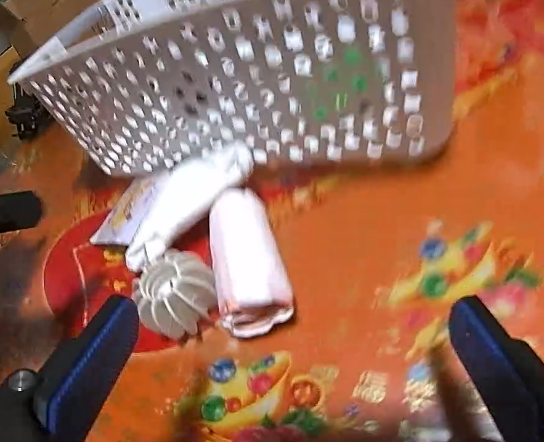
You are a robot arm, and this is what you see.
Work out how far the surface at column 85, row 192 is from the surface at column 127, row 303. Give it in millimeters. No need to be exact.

250

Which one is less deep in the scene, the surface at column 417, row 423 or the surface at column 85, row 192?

surface at column 417, row 423

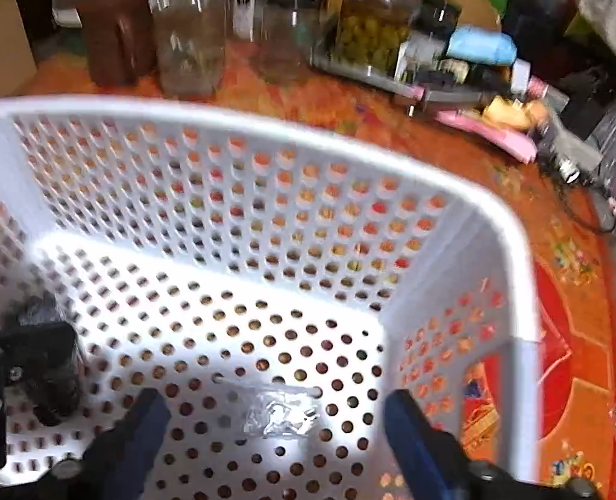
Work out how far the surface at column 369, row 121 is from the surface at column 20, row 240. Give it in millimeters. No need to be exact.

349

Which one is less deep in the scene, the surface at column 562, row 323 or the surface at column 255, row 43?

surface at column 562, row 323

